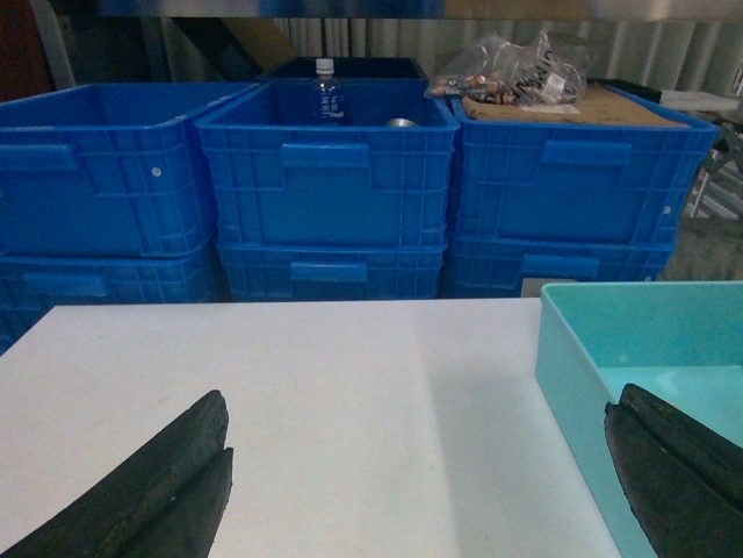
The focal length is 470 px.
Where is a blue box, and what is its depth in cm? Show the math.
Position in the image: (365, 183)
Edges: (210, 161), (449, 165)
Size in pixels = sqrt((449 - 210)^2 + (165 - 161)^2) = 239 px
Real size: about 28.7 cm
Depth = focal length * real size / size in pixels = 470 * 28.7 / 239 = 56.4 cm
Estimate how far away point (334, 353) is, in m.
0.507
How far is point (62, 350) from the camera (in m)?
0.508
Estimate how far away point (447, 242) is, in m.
0.631
